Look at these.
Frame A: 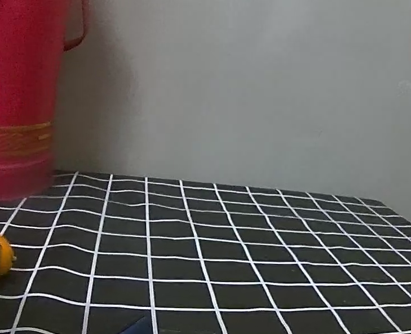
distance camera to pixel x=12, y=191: 42.0 centimeters.
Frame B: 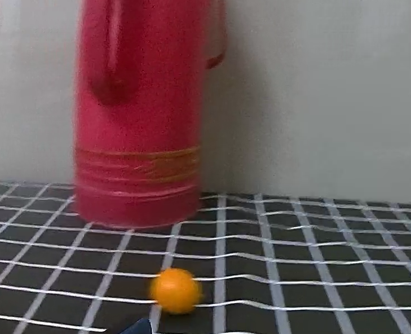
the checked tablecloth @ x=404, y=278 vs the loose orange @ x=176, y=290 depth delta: 6.3 centimeters.
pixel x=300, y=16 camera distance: 51.0 centimeters.
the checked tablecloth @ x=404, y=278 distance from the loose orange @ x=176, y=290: 21.0 centimeters.
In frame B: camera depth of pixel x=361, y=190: 55.5 centimeters.
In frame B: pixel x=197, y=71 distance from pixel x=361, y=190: 28.9 centimeters.
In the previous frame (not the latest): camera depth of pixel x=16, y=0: 36.5 centimeters.
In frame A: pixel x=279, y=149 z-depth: 60.2 centimeters.
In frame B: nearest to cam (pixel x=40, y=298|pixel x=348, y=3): Pixel x=40, y=298.
